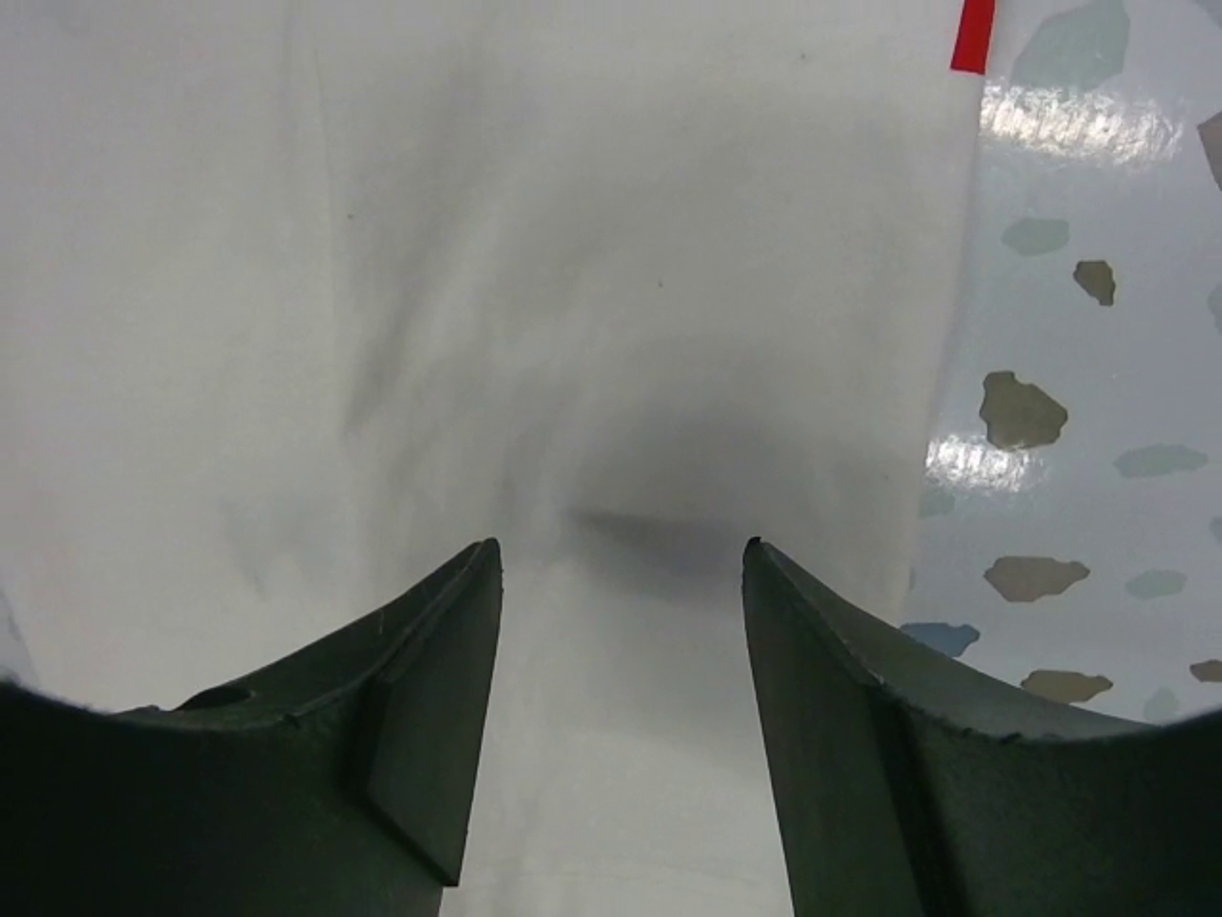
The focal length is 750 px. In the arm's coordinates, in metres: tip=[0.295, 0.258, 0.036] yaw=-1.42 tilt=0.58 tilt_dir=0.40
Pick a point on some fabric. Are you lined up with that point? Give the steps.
Fabric: at (384, 285)
Going straight down, the gripper lands at: (638, 514)
Error right in the image ≈ -0.055 m
Error up in the image ≈ 0.051 m
Image right, in the arm's axes = (cos(yaw), sin(yaw)) = (cos(-1.42), sin(-1.42)) = (0.150, -0.989)
Image up, in the arm's axes = (-sin(yaw), cos(yaw)) = (0.989, 0.150)
Move = error right × image right + error up × image up = -0.055 × (0.150, -0.989) + 0.051 × (0.989, 0.150) = (0.042, 0.062) m
New position = tip + move = (0.295, 0.258) + (0.042, 0.062) = (0.337, 0.320) m
Length of the move = √(0.042² + 0.062²) = 0.075 m
Lined up (within 0.02 m)? 0.075 ≥ 0.02, so no
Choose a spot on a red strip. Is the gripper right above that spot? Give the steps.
Red strip: at (969, 58)
Going straight down, the gripper lands at: (638, 514)
Error right in the image ≈ 0.060 m
Error up in the image ≈ 0.092 m
Image right, in the arm's axes = (cos(yaw), sin(yaw)) = (cos(-1.42), sin(-1.42)) = (0.150, -0.989)
Image up, in the arm's axes = (-sin(yaw), cos(yaw)) = (0.989, 0.150)
Move = error right × image right + error up × image up = 0.060 × (0.150, -0.989) + 0.092 × (0.989, 0.150) = (0.100, -0.046) m
New position = tip + move = (0.295, 0.258) + (0.100, -0.046) = (0.395, 0.212) m
Length of the move = √(0.100² + (-0.046)²) = 0.110 m
Lined up (within 0.02 m)? 0.110 ≥ 0.02, so no
